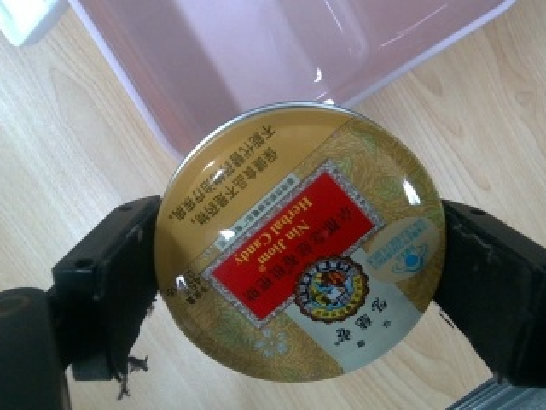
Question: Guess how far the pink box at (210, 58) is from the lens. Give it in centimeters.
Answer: Around 24.6 centimeters.

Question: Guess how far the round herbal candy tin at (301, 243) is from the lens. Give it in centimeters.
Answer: Around 8.1 centimeters.

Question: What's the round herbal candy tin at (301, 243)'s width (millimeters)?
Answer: Around 66 millimeters.

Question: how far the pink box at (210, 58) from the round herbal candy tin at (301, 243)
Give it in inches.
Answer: Around 7.8 inches.

